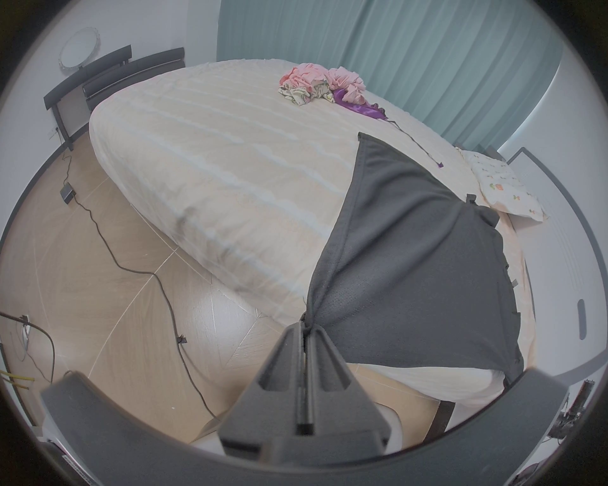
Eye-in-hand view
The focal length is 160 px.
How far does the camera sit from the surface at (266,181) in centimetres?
20.1 centimetres.
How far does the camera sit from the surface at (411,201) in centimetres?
24.4 centimetres.
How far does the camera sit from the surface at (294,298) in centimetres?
17.4 centimetres.
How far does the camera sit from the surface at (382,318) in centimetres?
16.0 centimetres.
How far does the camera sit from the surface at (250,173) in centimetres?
20.1 centimetres.
